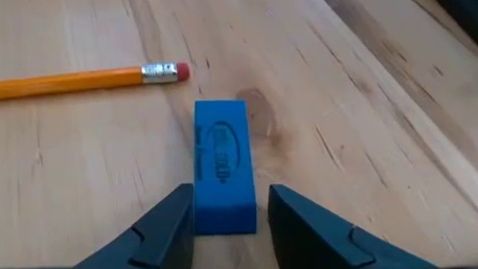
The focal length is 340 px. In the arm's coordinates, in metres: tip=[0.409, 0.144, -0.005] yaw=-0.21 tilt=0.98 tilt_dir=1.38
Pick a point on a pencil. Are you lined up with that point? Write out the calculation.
Pencil: at (21, 86)
Spot straight below the gripper: (237, 197)
Error right in the picture ≈ -0.085 m
Error up in the picture ≈ 0.048 m
Picture right, in the arm's axes = (cos(yaw), sin(yaw)) = (cos(-0.21), sin(-0.21)) = (0.978, -0.208)
Picture up, in the arm's axes = (-sin(yaw), cos(yaw)) = (0.208, 0.978)
Move = error right · picture right + error up · picture up = -0.085 · (0.978, -0.208) + 0.048 · (0.208, 0.978) = (-0.073, 0.065) m
Goal = tip + move = (0.409, 0.144) + (-0.073, 0.065) = (0.336, 0.209) m
Distance to move = √((-0.073)² + 0.065²) = 0.098 m
Lined up (within 0.02 m)? 0.098 ≥ 0.02, so no
